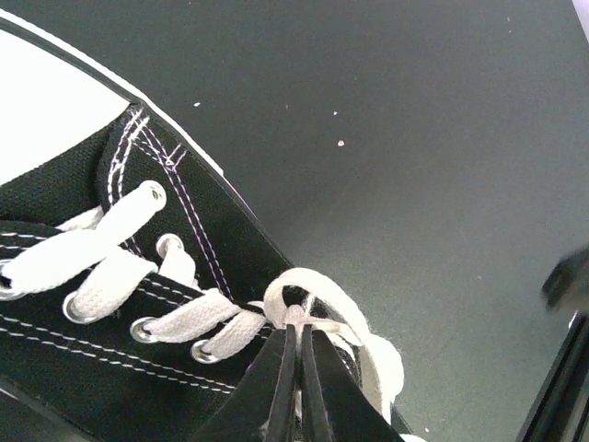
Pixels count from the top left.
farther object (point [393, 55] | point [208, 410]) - Point [393, 55]
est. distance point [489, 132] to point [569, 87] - 21.6 cm
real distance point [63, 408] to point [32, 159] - 6.3 cm
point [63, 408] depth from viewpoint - 9.0 cm
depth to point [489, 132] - 29.0 cm
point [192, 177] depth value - 11.9 cm
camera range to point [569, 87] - 41.2 cm
